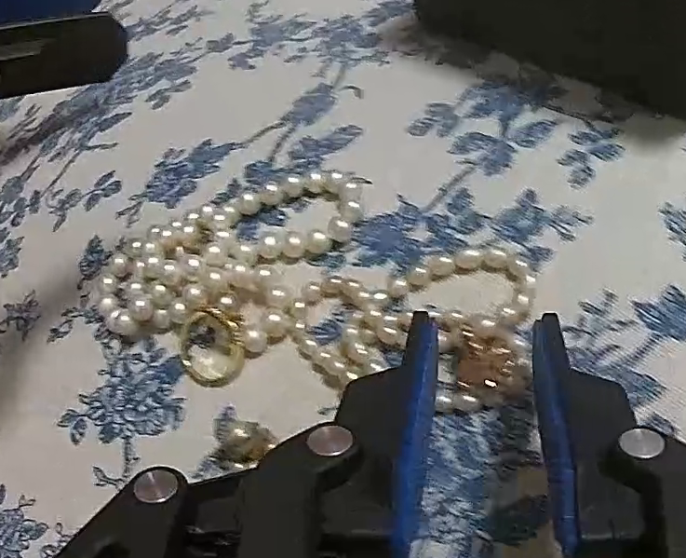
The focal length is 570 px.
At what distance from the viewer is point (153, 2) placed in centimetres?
31.4

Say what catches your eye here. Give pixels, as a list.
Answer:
- gold ring (212, 344)

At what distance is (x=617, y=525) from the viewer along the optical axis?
0.207 ft

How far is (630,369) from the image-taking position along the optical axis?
5.02 inches

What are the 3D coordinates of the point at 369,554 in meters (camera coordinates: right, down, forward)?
(0.002, 0.036, 0.070)

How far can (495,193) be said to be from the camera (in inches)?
6.63

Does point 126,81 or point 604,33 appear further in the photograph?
point 126,81

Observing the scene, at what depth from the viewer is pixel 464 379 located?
0.452 feet

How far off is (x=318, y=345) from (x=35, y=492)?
104 mm

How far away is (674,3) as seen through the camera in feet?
0.437

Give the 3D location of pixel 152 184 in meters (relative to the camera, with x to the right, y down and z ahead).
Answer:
(-0.075, -0.033, 0.211)

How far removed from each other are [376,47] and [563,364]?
0.573 feet

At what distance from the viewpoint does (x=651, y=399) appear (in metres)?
0.122

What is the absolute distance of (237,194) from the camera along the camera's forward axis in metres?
0.196

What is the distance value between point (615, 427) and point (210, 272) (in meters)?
0.116

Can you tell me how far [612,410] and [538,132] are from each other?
0.121 metres

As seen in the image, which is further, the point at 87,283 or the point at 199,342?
the point at 87,283

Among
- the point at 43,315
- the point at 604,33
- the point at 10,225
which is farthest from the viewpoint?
the point at 10,225
